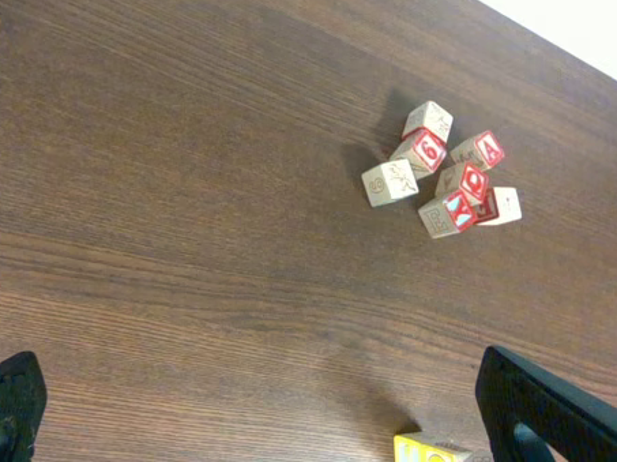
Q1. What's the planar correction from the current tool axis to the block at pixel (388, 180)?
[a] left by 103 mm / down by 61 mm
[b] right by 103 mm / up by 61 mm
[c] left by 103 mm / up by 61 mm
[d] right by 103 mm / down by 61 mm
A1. [d] right by 103 mm / down by 61 mm

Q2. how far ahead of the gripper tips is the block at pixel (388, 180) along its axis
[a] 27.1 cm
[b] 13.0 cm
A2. [a] 27.1 cm

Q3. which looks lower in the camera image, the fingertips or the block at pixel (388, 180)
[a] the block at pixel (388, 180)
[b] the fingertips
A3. [b] the fingertips

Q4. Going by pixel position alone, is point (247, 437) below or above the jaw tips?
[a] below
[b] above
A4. [a] below

